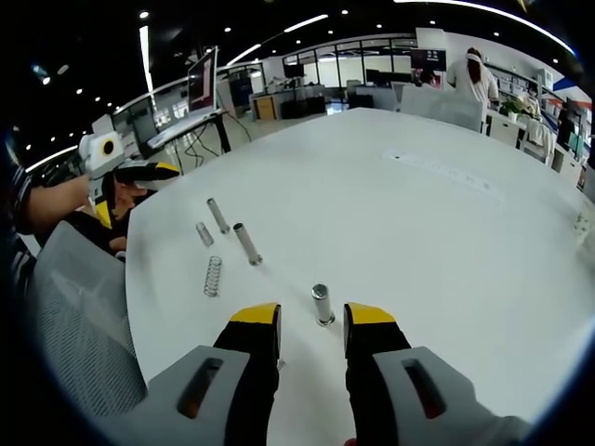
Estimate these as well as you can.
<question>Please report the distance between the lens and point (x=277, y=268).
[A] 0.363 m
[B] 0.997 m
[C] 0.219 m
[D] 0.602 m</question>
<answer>[C] 0.219 m</answer>
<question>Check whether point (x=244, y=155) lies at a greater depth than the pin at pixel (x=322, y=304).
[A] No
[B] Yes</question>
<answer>[B] Yes</answer>
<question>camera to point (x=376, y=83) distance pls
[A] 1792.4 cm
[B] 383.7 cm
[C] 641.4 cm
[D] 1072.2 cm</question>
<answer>[B] 383.7 cm</answer>
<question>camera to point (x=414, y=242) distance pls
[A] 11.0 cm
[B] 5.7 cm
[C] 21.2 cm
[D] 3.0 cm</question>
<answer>[C] 21.2 cm</answer>
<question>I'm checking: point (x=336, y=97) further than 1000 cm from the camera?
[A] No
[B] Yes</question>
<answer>[A] No</answer>
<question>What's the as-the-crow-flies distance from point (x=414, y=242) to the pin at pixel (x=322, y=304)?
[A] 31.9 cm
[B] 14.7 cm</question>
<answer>[B] 14.7 cm</answer>
